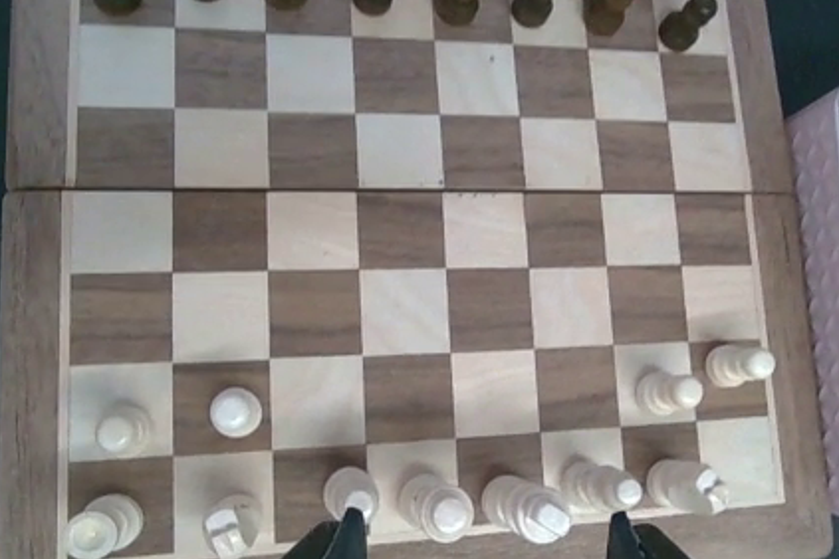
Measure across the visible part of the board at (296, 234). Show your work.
Physical span ≈ 28.5 cm
Endpoints: (4, 234), (796, 234)
Span in the image = 796 - 4 = 792 px
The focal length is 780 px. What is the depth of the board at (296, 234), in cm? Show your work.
Distance from the camera = focal length · physical span / span in the image = 780 · 28.5 / 792 = 28.1 cm
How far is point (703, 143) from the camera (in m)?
0.310
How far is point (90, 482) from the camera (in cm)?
23.9
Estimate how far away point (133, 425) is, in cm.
23.8
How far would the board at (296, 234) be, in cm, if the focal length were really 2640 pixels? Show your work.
Distance from the camera = focal length · physical span / span in the image = 2640 · 28.5 / 792 = 95.0 cm
